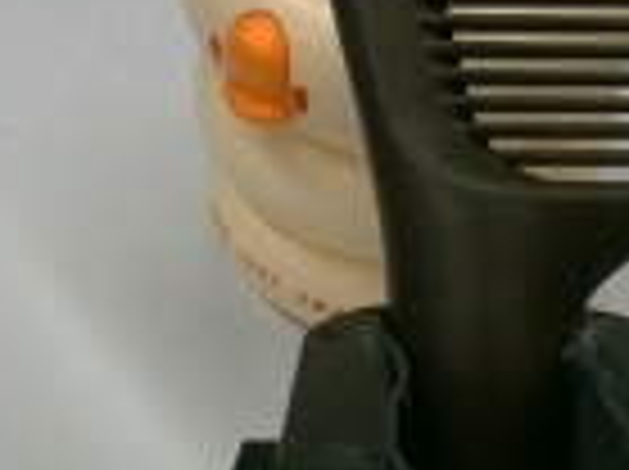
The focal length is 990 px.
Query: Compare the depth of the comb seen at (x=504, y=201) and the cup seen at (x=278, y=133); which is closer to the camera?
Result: The comb
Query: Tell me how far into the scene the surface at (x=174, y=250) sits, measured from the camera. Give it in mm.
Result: Roughly 278 mm
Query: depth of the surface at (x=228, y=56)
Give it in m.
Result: Roughly 0.197 m
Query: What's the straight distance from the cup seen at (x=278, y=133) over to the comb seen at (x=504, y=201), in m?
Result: Roughly 0.137 m
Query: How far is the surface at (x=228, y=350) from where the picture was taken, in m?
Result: Roughly 0.255 m
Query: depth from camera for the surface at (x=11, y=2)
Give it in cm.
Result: Roughly 35.4 cm
